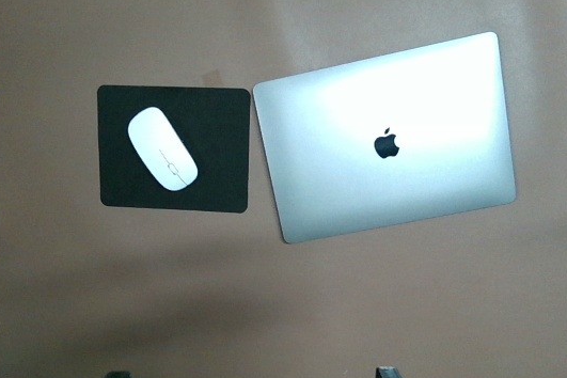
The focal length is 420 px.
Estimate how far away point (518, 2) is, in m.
0.49
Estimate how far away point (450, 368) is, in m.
0.58
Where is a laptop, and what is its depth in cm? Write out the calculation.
Position in the image: (387, 140)
Edges: (268, 163), (507, 115)
Apparent span = sqrt((507 - 268)^2 + (163 - 115)^2) = 244 px
Real span: about 30.3 cm
Distance from the camera = focal length * real span / apparent span = 420 * 30.3 / 244 = 52.2 cm
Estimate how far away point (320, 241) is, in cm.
55.9
